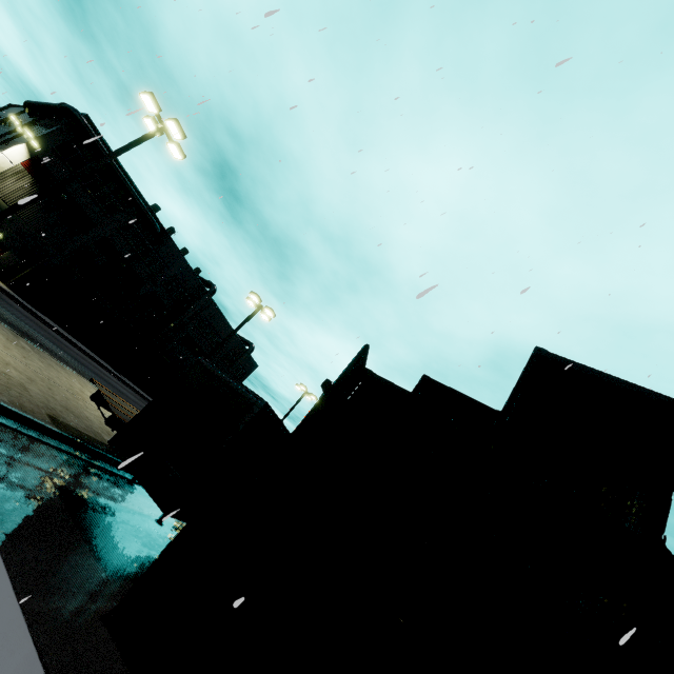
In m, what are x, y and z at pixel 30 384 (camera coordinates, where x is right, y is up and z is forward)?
(-9.98, -1.56, 10.95)

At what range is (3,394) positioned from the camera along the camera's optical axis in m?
8.65

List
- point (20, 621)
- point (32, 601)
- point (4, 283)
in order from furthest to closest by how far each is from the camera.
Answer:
point (4, 283)
point (32, 601)
point (20, 621)

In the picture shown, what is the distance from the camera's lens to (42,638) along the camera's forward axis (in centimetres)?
403

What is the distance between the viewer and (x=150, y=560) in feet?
25.1

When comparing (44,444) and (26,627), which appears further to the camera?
(44,444)

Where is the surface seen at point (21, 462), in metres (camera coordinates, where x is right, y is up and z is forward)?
(-6.63, -2.64, 7.08)

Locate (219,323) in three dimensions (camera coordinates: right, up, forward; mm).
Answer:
(-17759, 1991, 50969)

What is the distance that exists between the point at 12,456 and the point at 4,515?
7.44ft

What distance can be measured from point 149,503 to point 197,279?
38936 mm

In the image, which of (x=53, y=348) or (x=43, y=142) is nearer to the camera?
(x=53, y=348)

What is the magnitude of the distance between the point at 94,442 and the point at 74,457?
149 centimetres

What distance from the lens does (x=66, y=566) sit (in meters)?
5.43

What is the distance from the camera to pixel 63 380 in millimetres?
15055

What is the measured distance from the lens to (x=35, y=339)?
20.2 meters

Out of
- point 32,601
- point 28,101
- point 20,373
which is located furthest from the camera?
point 28,101

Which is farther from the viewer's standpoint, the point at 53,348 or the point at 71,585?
the point at 53,348

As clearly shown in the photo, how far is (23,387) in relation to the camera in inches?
406

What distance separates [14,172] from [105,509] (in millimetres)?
34229

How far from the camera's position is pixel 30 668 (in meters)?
3.61

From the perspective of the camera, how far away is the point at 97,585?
559 cm

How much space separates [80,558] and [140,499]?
5.11 meters

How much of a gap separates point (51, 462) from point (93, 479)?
4.39ft
